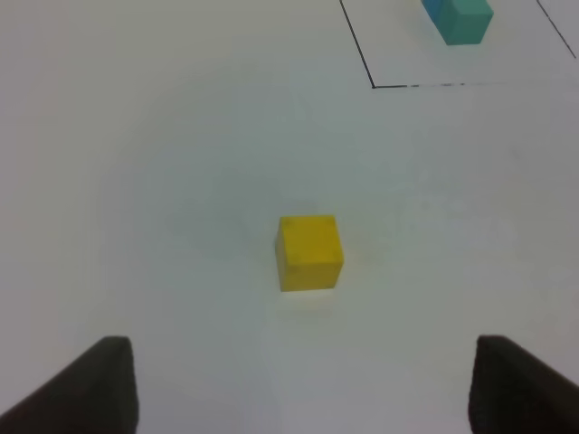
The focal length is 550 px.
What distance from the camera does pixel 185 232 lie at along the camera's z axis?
0.414 meters

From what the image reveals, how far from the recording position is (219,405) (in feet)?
1.132

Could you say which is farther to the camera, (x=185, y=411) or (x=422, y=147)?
(x=422, y=147)

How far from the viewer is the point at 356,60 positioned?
21.61 inches

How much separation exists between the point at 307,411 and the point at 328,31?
38.7 cm

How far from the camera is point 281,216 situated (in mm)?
431

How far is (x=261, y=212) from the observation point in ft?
1.413

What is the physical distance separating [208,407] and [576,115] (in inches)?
16.93

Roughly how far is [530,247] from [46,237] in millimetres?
366

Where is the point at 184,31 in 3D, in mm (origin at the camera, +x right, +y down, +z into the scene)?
(-104, -182, 552)

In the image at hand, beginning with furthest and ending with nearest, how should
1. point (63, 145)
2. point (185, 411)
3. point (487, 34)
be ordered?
point (487, 34)
point (63, 145)
point (185, 411)

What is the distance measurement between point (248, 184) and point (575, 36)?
41.6cm

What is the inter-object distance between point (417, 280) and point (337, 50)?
0.868 feet

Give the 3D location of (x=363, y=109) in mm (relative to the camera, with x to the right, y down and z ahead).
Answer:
(69, -96, 509)

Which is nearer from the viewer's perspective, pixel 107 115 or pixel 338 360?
pixel 338 360

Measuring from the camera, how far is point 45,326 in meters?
0.364

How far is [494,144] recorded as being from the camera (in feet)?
1.625

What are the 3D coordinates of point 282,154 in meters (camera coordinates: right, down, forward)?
(-0.005, -0.051, 0.467)

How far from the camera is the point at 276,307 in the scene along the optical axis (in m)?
0.385

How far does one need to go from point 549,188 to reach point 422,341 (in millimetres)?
193

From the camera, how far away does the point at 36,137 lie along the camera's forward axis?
45.6 centimetres

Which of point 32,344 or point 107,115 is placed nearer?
point 32,344

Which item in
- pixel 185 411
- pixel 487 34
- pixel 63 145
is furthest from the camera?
pixel 487 34
